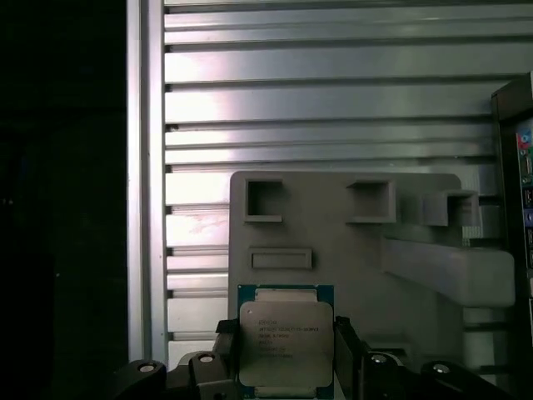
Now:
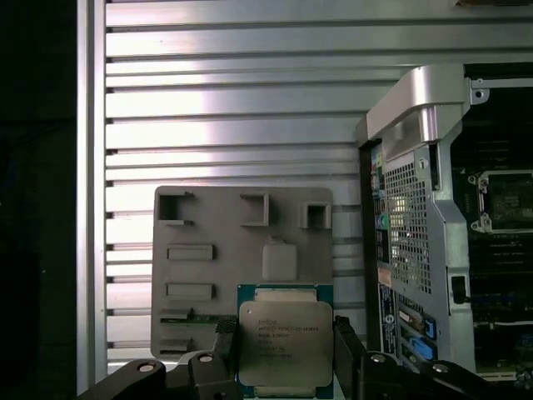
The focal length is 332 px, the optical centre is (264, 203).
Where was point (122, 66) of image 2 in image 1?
[185, 18]
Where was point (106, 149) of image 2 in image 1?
[165, 124]
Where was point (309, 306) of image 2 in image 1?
moved
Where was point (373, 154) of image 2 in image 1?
[523, 129]
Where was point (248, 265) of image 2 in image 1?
[354, 274]
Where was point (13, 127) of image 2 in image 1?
[25, 120]
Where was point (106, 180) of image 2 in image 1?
[165, 164]
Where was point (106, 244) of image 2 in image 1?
[165, 247]
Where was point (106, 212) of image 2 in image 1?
[165, 206]
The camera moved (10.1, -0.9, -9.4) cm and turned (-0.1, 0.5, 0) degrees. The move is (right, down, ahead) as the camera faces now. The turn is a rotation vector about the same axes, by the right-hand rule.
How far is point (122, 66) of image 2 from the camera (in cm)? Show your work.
Match in image 1: (185, 18)
Lens distortion: small
Without the rotation = (185, 18) rotated by (0.1, -0.5, 0) degrees = (182, 17)
Shift in x = 182 - 122 = 60 px
Pixels from centre = 182 - 264 = -82 px
Depth = (focal length · move right - pixels from centre · move ahead) / shift = (332 · 10.1 - (-82) · (-9.4)) / 60 = (3353.2 - 770.8) / 60 = 2582.4 / 60 = 43.0 cm
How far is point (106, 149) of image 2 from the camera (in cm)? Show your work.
Match in image 1: (165, 124)
Lens distortion: small
Without the rotation = (165, 124) rotated by (0.1, -0.5, 0) degrees = (162, 123)
Shift in x = 162 - 106 = 56 px
Pixels from centre = 162 - 264 = -102 px
Depth = (focal length · move right - pixels from centre · move ahead) / shift = (332 · 10.1 - (-102) · (-9.4)) / 56 = (3353.2 - 958.8) / 56 = 2394.4 / 56 = 42.8 cm
